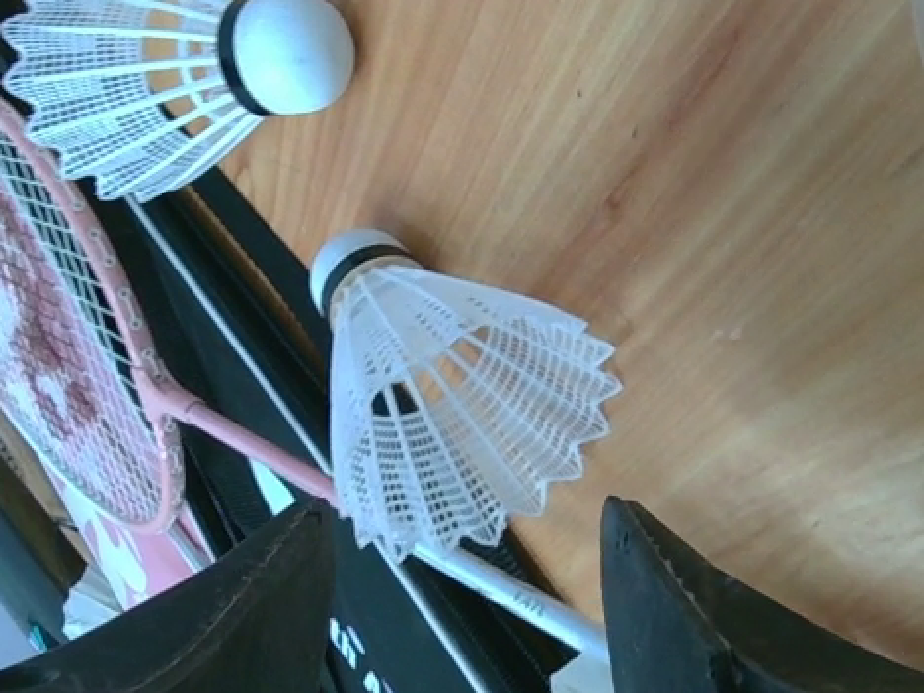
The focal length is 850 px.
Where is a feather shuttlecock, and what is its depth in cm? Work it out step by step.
Location: (474, 385)
Opposite edges: (333, 399), (601, 368)
Apparent span = sqrt((601 - 333)^2 + (399 - 368)^2) = 270 px
Actual span ≈ 6.0 cm
Distance = focal length * actual span / apparent span = 850 * 6.0 / 270 = 18.9 cm
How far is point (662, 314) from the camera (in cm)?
16.3
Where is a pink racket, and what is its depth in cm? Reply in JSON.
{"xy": [20, 275], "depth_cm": 34.8}
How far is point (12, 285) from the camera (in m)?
0.36
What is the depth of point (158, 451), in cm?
31.3
